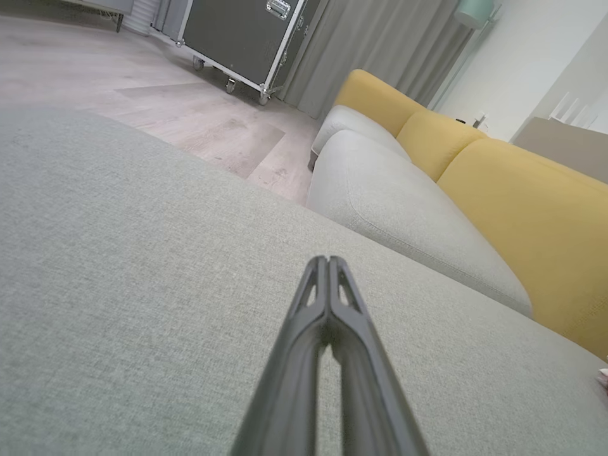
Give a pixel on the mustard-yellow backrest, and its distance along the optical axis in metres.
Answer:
(553,240), 0.789 metres

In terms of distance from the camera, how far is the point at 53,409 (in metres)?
0.12

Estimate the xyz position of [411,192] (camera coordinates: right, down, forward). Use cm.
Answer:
(30.9, -10.2, 87.0)

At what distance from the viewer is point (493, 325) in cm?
36.6

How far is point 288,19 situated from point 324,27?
1141 mm

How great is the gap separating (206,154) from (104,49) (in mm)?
1176

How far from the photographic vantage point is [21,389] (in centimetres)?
12.5

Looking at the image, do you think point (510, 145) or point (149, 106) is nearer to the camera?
point (510, 145)

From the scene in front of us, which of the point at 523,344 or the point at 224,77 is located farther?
the point at 224,77

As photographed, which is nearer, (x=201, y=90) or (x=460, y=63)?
(x=201, y=90)

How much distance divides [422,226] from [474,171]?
0.85m

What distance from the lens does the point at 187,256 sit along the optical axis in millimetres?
230

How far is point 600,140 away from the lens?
45.14 inches

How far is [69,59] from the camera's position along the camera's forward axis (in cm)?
150.1

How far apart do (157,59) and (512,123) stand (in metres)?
2.39

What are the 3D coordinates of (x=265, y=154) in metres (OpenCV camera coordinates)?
(-0.204, -0.393, 1.703)

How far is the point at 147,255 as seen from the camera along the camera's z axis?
0.705ft

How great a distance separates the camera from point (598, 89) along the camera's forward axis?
4.985 feet
